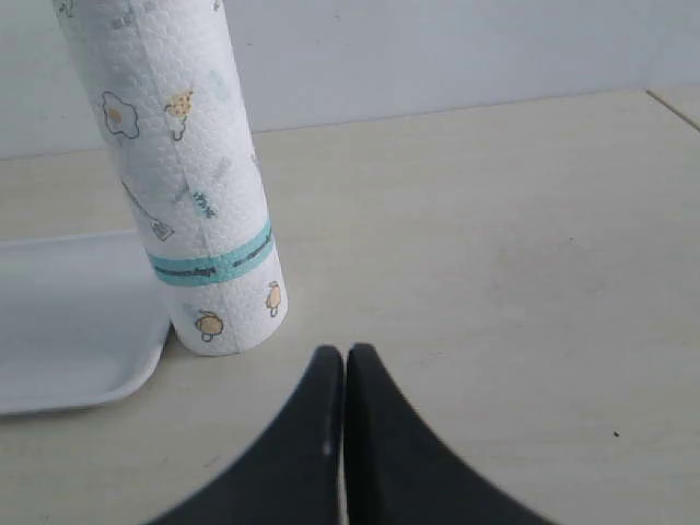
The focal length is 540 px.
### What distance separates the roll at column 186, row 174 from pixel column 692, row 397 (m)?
about 0.310 metres

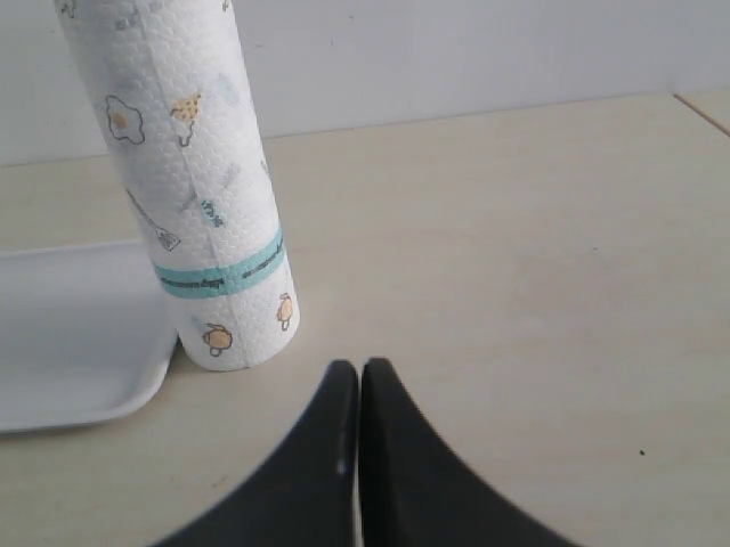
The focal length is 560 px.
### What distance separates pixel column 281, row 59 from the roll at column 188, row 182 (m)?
about 0.388 metres

